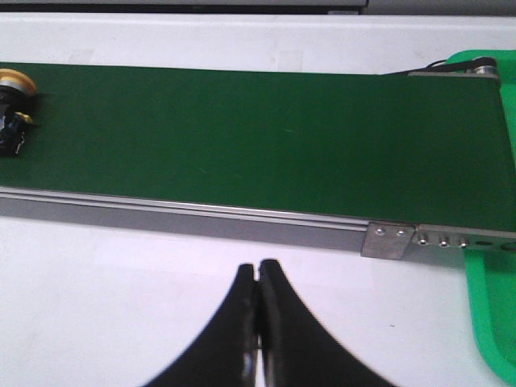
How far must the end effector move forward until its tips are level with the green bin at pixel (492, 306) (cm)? 17.5 cm ahead.
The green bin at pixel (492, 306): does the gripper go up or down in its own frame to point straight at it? In the gripper's frame, the vertical direction toward the green bin at pixel (492, 306) is down.
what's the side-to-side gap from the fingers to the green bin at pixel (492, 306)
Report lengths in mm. Roughly 189 mm right for the green bin at pixel (492, 306).
